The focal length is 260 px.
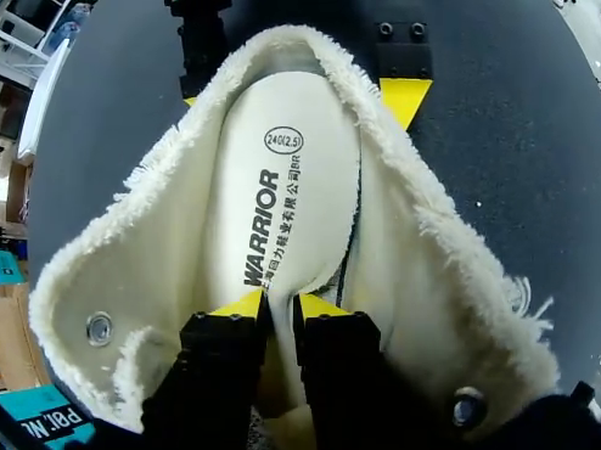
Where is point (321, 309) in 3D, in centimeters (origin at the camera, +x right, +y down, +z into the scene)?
(0.8, 3.0, 8.8)

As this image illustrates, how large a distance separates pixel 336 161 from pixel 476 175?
7.3 centimetres

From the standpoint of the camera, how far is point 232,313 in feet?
0.279

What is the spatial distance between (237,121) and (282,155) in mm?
25

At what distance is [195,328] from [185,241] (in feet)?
0.117

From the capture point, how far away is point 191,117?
8.3 centimetres

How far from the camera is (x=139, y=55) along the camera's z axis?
16.7cm

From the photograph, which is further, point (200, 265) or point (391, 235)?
point (200, 265)

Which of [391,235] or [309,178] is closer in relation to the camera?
[391,235]

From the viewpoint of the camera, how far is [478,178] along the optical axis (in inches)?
4.05

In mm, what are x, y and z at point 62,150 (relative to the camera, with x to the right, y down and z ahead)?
(-281, -80, 197)

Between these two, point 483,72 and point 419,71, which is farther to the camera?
point 483,72

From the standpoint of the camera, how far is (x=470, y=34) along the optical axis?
10.1cm

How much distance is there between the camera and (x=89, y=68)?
198mm

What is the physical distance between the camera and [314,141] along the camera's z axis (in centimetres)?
9.6

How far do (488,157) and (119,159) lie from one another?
0.803 ft

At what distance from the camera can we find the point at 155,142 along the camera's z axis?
150mm

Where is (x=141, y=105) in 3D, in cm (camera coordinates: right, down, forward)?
(-12.4, -9.2, 15.8)

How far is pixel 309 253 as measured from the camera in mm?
100

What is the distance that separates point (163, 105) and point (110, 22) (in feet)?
0.881

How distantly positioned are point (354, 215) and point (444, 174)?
0.053m
